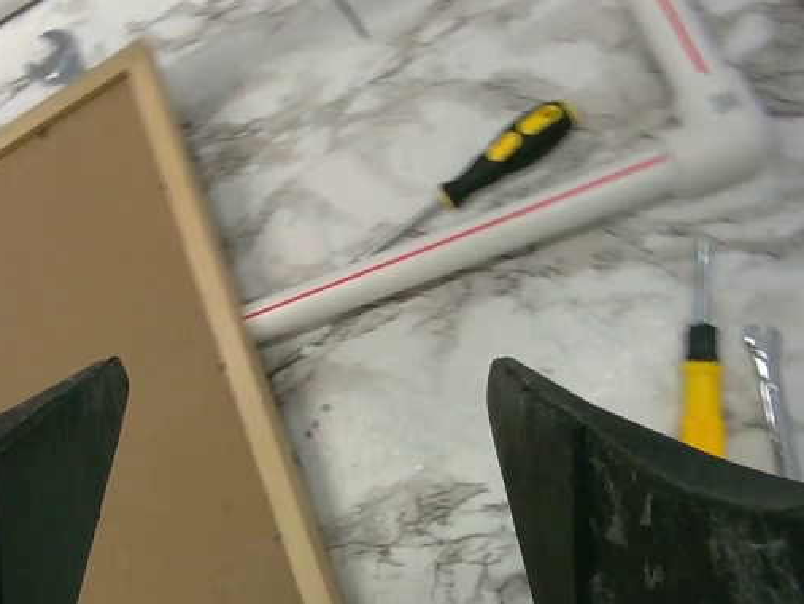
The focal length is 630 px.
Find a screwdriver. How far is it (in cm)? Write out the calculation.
Location: (539, 129)
Opposite edges: (395, 243), (570, 106)
Size in the image = √((570 - 395)² + (243 - 106)²) = 222 px
Real size ≈ 12.3 cm
Depth = focal length · real size / size in the image = 630 · 12.3 / 222 = 34.9 cm
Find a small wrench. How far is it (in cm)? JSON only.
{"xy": [761, 340], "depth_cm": 29.8}
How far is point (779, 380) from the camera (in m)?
0.292
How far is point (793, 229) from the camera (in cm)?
30.4
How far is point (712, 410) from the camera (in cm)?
28.6
